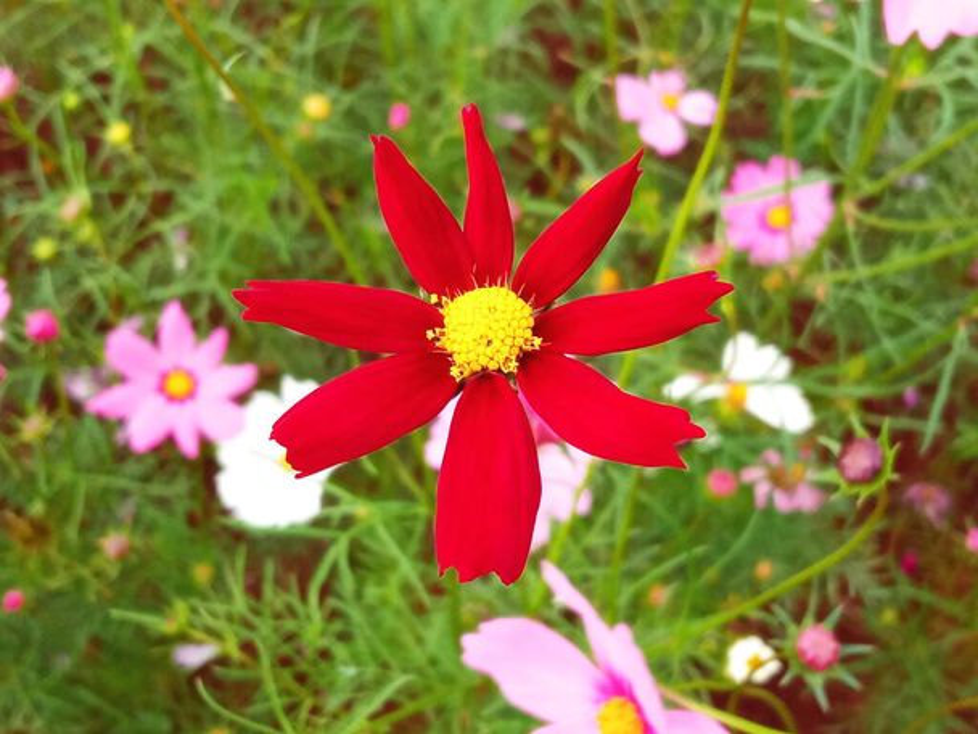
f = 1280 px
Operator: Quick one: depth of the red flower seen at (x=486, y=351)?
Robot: 19.3cm
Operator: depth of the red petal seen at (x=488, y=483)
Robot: 18.9cm
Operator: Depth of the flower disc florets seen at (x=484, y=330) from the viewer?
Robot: 19.3cm
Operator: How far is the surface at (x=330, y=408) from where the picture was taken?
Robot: 18.5cm
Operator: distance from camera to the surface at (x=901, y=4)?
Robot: 21.1cm
